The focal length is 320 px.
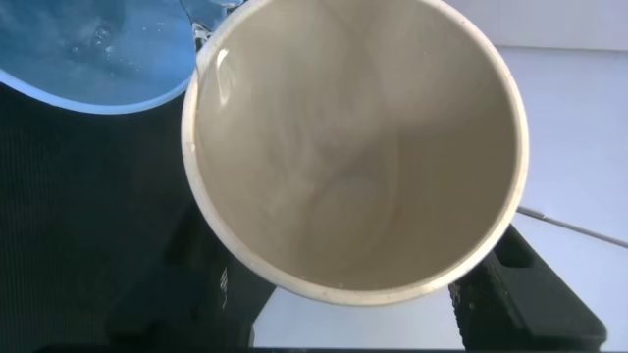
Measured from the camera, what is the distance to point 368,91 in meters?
0.12

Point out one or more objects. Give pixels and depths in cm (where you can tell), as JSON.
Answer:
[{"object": "beige cup", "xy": [353, 147], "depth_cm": 12.6}, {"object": "blue cup", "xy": [59, 78]}]

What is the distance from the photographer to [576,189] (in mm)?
327

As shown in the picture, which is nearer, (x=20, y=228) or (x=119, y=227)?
(x=20, y=228)

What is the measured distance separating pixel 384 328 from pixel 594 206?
0.803 feet

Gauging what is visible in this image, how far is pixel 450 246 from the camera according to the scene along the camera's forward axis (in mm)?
78

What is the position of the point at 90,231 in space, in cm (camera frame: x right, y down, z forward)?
(-13.9, 3.3, 19.9)

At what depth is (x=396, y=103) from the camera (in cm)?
11.4

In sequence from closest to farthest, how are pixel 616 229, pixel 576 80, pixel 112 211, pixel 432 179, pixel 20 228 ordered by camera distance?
pixel 432 179 → pixel 20 228 → pixel 112 211 → pixel 616 229 → pixel 576 80

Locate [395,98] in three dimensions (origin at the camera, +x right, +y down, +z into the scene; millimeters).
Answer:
(30, -29, 113)

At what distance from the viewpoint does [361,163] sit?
127mm

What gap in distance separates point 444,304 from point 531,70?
0.30 metres

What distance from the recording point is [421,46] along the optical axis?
9.6cm

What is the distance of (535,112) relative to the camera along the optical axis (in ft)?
1.20

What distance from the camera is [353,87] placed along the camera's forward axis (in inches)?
4.55

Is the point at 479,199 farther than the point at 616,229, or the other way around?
the point at 616,229

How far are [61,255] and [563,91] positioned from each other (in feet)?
1.62

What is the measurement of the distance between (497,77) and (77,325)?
26.2cm
